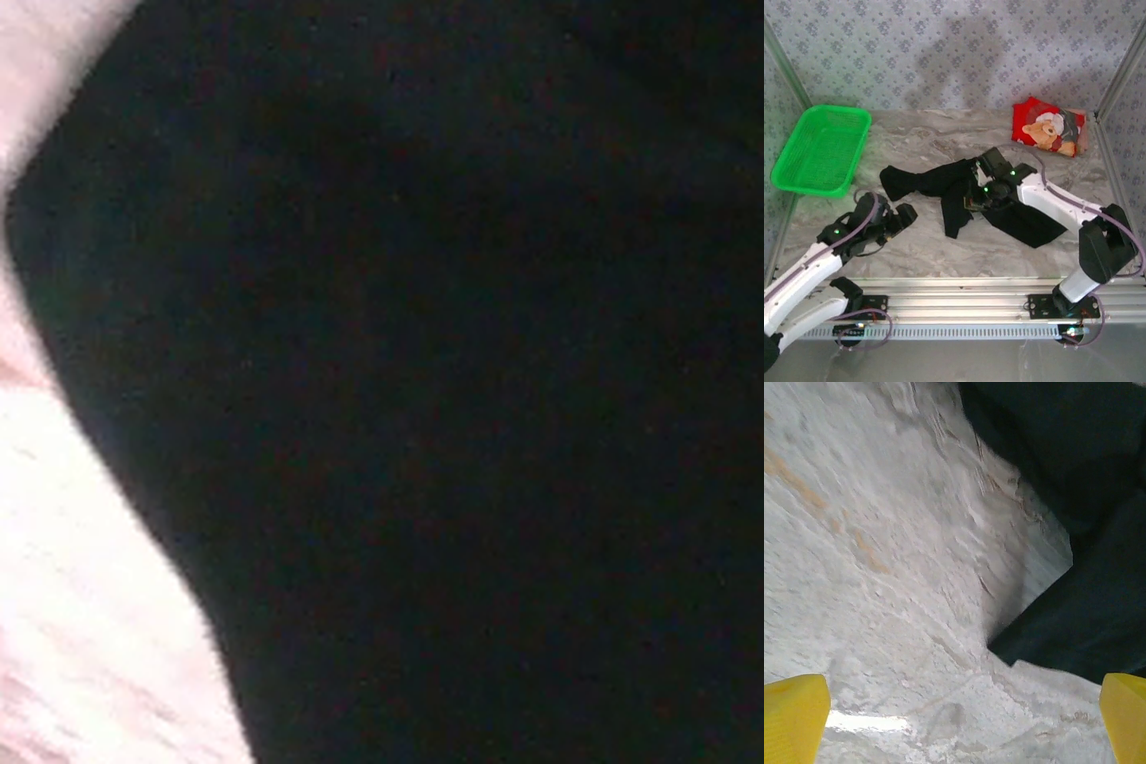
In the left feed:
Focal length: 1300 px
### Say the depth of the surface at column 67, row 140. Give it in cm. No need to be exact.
Close to 25 cm.

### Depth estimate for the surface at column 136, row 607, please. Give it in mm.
I'd estimate 270 mm.

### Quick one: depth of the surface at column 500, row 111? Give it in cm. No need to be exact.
Roughly 19 cm.

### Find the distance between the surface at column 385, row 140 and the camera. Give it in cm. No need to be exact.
21 cm or so.

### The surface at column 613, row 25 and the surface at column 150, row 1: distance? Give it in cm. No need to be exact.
Roughly 9 cm.

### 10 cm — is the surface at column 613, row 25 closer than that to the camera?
no

